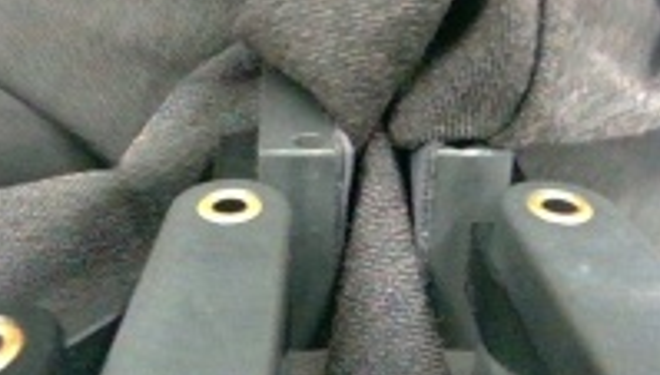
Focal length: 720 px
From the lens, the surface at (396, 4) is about 8.6 cm away.
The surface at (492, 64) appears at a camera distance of 8.7 cm.
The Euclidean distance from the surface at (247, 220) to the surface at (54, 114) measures 7.3 cm.
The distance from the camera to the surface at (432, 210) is 9.0 cm.
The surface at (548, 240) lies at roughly 7.5 cm from the camera.
